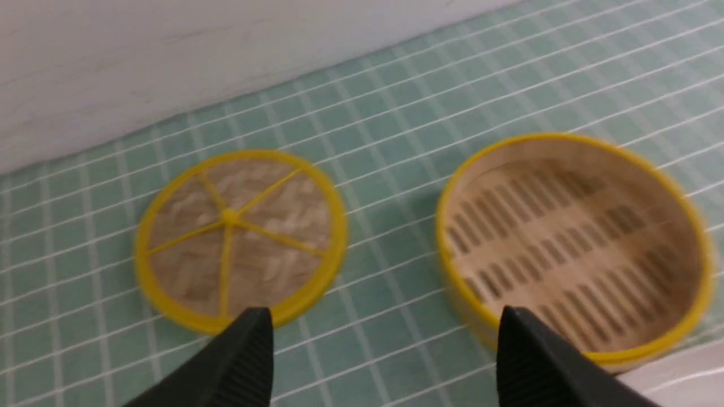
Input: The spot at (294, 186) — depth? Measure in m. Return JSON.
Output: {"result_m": 0.545}
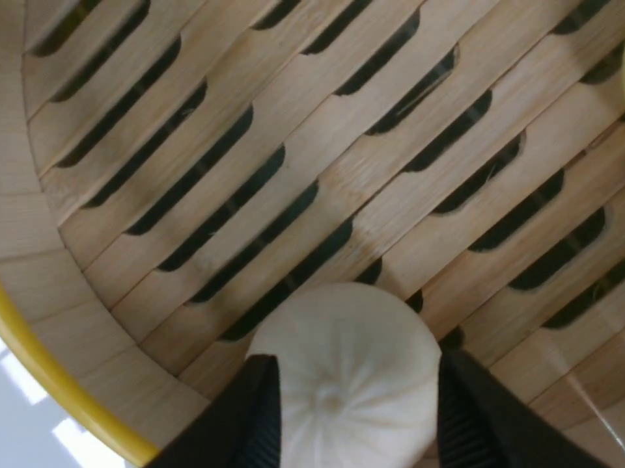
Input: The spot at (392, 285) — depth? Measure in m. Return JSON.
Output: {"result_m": 0.165}
